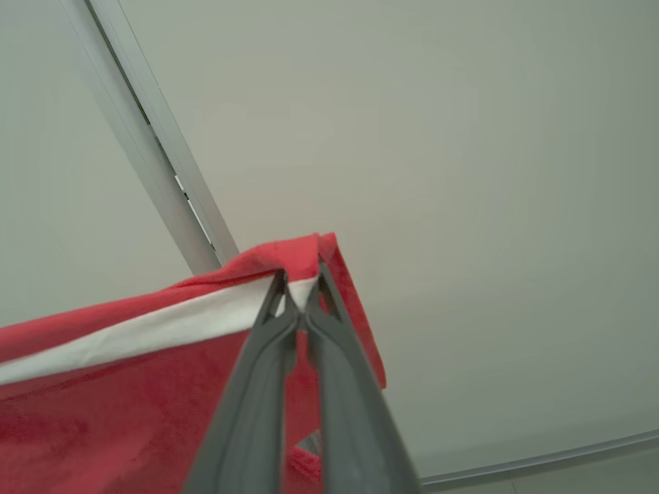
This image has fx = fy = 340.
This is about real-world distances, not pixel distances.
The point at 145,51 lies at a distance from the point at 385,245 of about 361mm.
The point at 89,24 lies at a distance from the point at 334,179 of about 330mm.
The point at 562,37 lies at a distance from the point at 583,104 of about 74mm.
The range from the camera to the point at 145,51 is 352mm.
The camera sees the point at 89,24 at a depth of 342mm.
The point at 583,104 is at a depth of 384mm.
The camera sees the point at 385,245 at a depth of 439mm.
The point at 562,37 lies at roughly 359mm from the camera.
